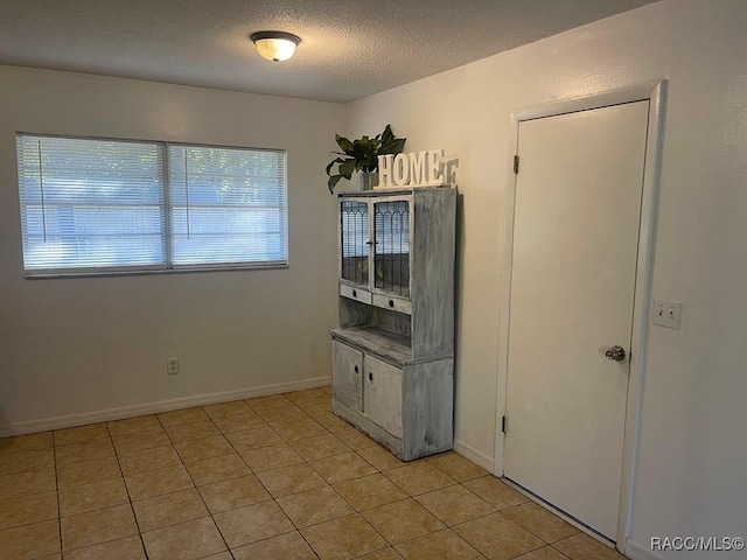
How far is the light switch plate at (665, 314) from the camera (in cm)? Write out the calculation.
Edge pixels: (651, 314), (681, 314)
True size ≈ 12.5 cm
Apparent size = 681 - 651 = 30 px
Focal length ≈ 540 px
Distance = focal length · true size / apparent size = 540 · 12.5 / 30 = 225.0 cm
